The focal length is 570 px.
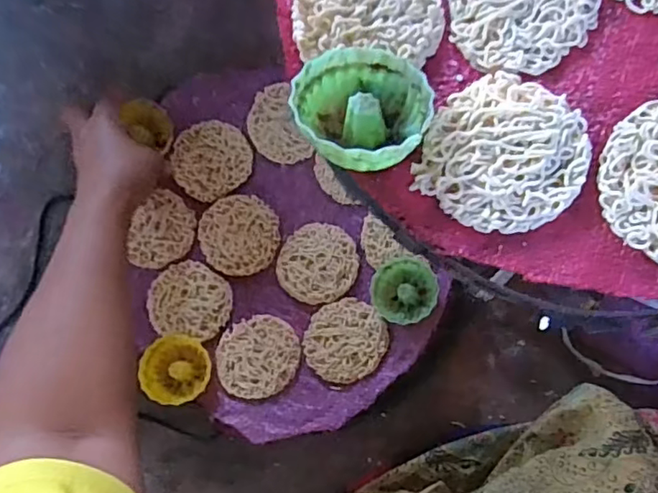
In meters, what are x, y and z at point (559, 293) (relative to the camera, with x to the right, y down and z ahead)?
(0.103, 0.021, 0.239)

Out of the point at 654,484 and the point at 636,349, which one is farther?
the point at 636,349

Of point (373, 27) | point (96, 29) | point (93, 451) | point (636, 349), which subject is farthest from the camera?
point (96, 29)

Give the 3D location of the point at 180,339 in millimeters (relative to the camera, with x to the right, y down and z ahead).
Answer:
(-131, 91, 558)

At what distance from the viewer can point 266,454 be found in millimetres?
571

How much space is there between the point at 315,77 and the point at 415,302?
0.953 feet

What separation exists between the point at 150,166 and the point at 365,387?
262mm

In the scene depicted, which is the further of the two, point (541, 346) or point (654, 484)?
point (541, 346)

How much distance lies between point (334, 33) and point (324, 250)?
282 millimetres

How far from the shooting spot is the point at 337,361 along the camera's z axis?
524 millimetres

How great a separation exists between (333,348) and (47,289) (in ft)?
0.732

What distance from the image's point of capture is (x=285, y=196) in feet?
1.942

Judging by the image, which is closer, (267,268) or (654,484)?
(654,484)

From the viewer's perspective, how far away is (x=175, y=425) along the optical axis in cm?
59.0

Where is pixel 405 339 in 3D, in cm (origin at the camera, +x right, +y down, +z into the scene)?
(7.2, 8.8, 51.6)

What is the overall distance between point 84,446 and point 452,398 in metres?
0.323

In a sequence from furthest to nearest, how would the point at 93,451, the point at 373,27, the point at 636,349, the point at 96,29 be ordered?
the point at 96,29, the point at 636,349, the point at 93,451, the point at 373,27

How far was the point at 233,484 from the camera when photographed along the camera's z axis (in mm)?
572

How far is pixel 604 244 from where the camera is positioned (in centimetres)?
23.7

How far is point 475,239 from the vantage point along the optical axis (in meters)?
0.255

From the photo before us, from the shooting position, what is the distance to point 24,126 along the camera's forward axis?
707mm

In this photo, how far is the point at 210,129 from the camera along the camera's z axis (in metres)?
0.609

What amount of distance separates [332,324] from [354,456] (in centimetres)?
13.3
